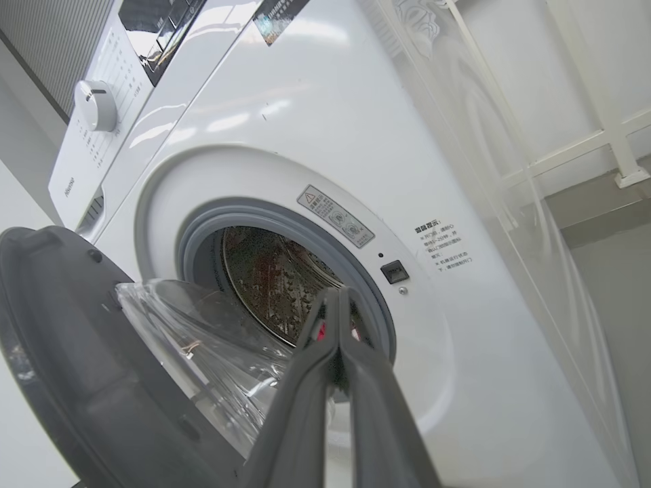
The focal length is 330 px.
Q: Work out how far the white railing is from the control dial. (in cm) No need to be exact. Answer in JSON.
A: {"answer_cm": 108}
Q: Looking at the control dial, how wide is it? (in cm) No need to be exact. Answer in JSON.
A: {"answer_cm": 5}
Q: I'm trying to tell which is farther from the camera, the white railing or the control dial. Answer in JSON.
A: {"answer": "white railing"}
